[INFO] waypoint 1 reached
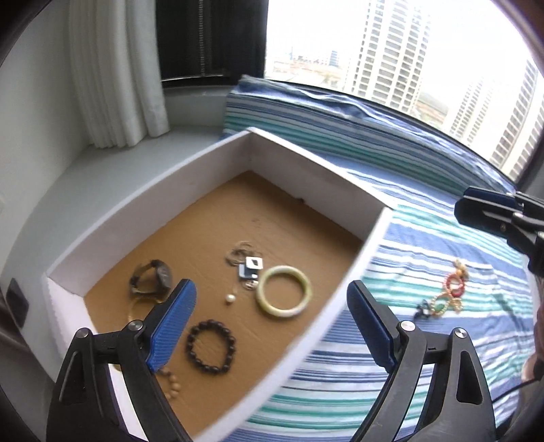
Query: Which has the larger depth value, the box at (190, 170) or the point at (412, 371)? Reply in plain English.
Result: Looking at the box at (190, 170) and the point at (412, 371), the one further back is the box at (190, 170).
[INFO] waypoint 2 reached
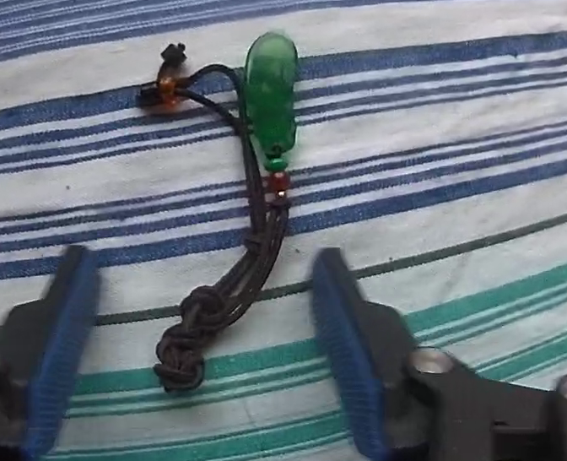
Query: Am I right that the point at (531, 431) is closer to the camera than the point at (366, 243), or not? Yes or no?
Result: yes
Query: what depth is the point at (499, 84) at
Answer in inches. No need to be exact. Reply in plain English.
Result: Looking through the camera, the point at (499, 84) is about 5in away.
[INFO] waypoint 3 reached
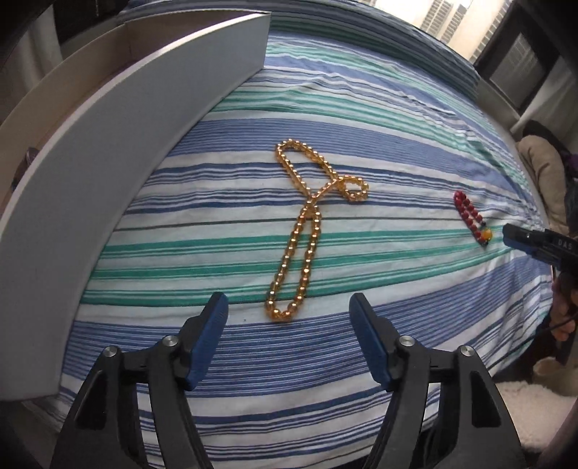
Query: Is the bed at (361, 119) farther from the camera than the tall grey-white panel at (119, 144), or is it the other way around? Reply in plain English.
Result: Seen from the camera, of the bed at (361, 119) and the tall grey-white panel at (119, 144) the further one is the bed.
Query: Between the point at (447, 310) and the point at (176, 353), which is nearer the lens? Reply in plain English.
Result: Of the point at (176, 353) and the point at (447, 310), the shallower in depth is the point at (176, 353).
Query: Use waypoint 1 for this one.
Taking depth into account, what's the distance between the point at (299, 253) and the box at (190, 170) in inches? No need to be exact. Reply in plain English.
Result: The box at (190, 170) lies at a distance from the point at (299, 253) of about 9in.
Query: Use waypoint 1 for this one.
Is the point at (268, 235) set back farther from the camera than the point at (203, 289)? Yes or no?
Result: yes
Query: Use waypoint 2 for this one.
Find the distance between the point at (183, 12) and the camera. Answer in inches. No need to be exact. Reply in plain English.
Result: The picture puts the point at (183, 12) at a depth of 5in.
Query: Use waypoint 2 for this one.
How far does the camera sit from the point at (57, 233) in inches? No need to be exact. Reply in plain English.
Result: The depth of the point at (57, 233) is 5in.
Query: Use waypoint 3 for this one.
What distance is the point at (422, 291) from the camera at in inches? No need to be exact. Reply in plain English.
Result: The picture puts the point at (422, 291) at a depth of 7in.
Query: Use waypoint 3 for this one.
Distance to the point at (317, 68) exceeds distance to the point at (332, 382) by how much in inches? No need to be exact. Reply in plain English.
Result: Along the depth axis, the point at (317, 68) lies beyond the point at (332, 382) by 6in.
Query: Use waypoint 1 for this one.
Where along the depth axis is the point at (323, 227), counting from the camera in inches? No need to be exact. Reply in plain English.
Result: The point at (323, 227) is at a depth of 14in.
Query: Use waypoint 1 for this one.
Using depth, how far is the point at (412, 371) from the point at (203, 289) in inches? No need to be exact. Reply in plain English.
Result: The estimated distance from the point at (203, 289) to the point at (412, 371) is 11in.
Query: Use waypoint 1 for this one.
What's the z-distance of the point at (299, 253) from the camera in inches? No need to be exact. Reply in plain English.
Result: The camera sees the point at (299, 253) at a depth of 13in.
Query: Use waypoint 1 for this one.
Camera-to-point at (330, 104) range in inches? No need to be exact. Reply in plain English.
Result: From the lens, the point at (330, 104) is about 18in away.
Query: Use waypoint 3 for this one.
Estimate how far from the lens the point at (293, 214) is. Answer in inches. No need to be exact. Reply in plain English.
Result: The point at (293, 214) sits 7in from the camera.
